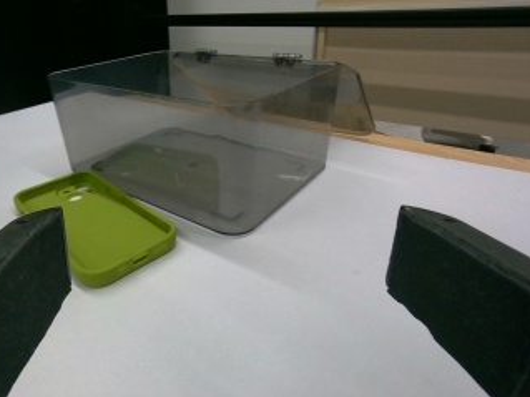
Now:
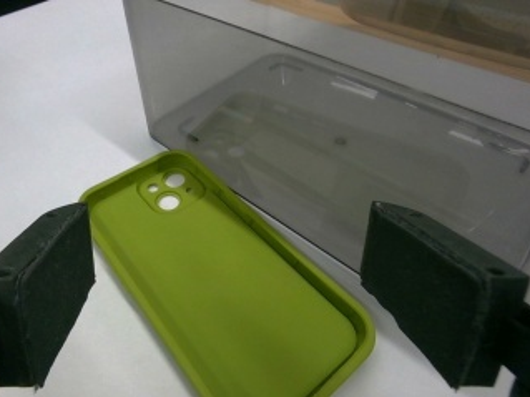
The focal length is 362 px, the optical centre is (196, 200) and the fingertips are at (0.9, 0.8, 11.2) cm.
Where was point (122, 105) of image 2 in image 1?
[59, 158]
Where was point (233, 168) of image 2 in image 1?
[121, 181]
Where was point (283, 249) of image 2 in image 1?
[139, 209]
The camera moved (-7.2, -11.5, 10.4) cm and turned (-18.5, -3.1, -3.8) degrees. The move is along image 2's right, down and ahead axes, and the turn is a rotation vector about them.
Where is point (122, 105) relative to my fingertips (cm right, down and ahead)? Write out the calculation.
Same point in image 1: (59, 158)
Lens distortion: small
With the camera's turn undone = (59, 158) rotated by (18.5, 3.1, 3.8) degrees = (76, 23)
Disparity in y = 23 - 105 = -82 px
Pixels from centre = 23 - 200 = -177 px
Depth = (focal length · move down - pixels from centre · move ahead) / disparity = (362 · (-11.5) - (-177) · 10.4) / (-82) = (-4163 - (-1840.8)) / (-82) = -2322.2 / (-82) = 28.3 cm
Right of the camera = (x - centre x) · depth / focal length = (122 - 196) · 28.3 / 362 = -5.8 cm
Down from the camera = (y - centre y) · depth / focal length = (105 - 200) · 28.3 / 362 = -7.4 cm
Offset = (right, down, depth) - fingertips = (-5.8, -7.4, 28.3) - (0.9, 0.8, 11.2) = (-6.7, -8.2, 17.1) cm
Is that point where the fingertips would close? no
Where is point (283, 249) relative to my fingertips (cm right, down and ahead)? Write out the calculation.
Same point in image 1: (139, 209)
Lens distortion: small
With the camera's turn undone = (139, 209) rotated by (18.5, 3.1, 3.8) degrees = (160, 86)
Disparity in y = 86 - 249 = -163 px
Pixels from centre = 86 - 200 = -114 px
Depth = (focal length · move down - pixels from centre · move ahead) / disparity = (362 · (-11.5) - (-114) · 10.4) / (-163) = (-4163 - (-1185.6)) / (-163) = -2977.4 / (-163) = 18.3 cm
Right of the camera = (x - centre x) · depth / focal length = (283 - 196) · 18.3 / 362 = 4.4 cm
Down from the camera = (y - centre y) · depth / focal length = (249 - 200) · 18.3 / 362 = 2.5 cm
Offset = (right, down, depth) - fingertips = (4.4, 2.5, 18.3) - (0.9, 0.8, 11.2) = (3.5, 1.7, 7.1) cm
Is that point where the fingertips would close? no
